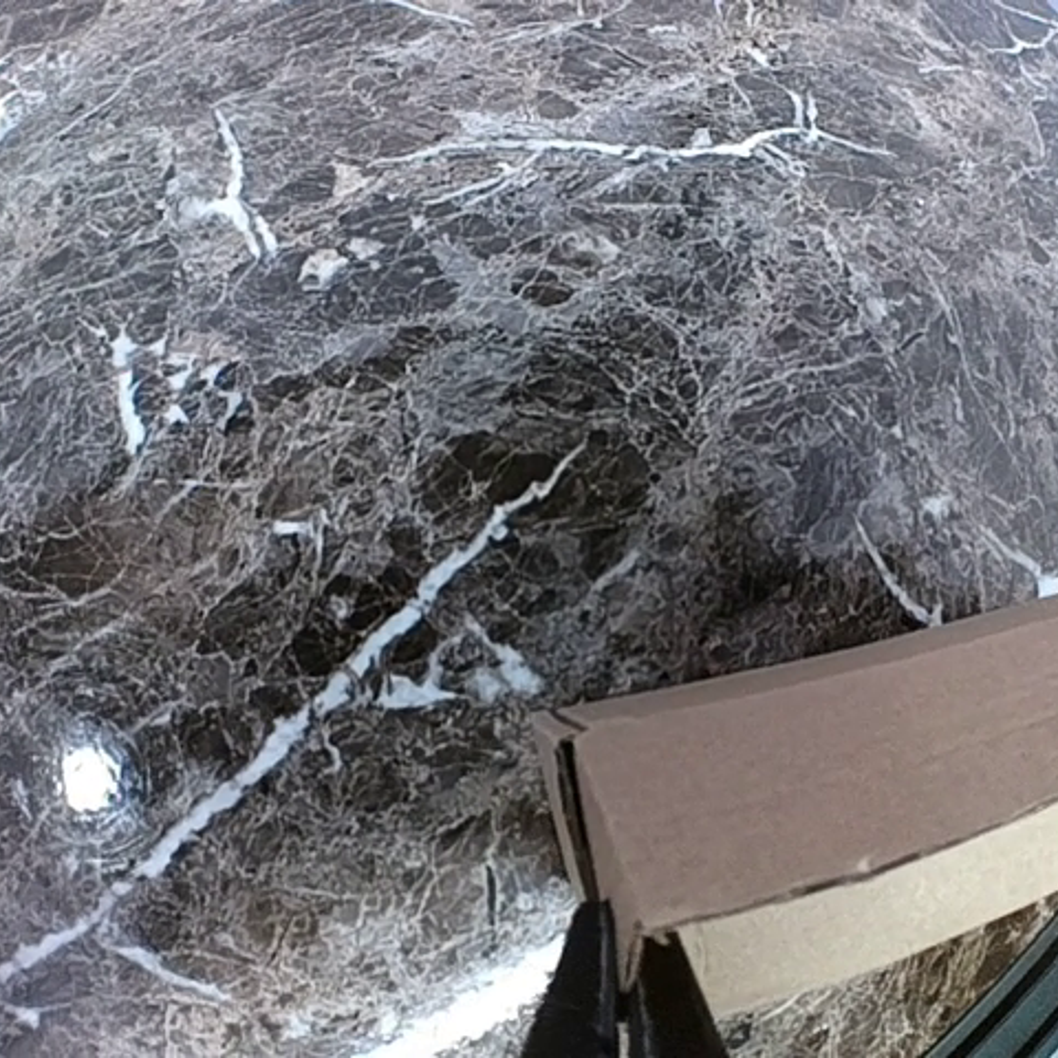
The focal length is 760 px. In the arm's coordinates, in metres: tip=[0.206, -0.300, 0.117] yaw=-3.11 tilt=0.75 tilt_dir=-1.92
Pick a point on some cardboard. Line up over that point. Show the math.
Cardboard: pixel (821, 816)
Where the gripper would land: (632, 933)
Error right in the picture ≈ 0.024 m
Error up in the picture ≈ 0.015 m
Picture right, in the arm's axes = (cos(yaw), sin(yaw)) = (cos(-3.11), sin(-3.11)) = (-1.000, -0.032)
Picture up, in the arm's axes = (-sin(yaw), cos(yaw)) = (0.032, -1.000)
Move = error right · picture right + error up · picture up = 0.024 · (-1.000, -0.032) + 0.015 · (0.032, -1.000) = (-0.024, -0.016) m
Target = tip + move = (0.206, -0.300) + (-0.024, -0.016) = (0.182, -0.316) m
Distance to move = √((-0.024)² + (-0.016)²) = 0.029 m
Already lined up (within 0.02 m)? 0.029 ≥ 0.02, so no
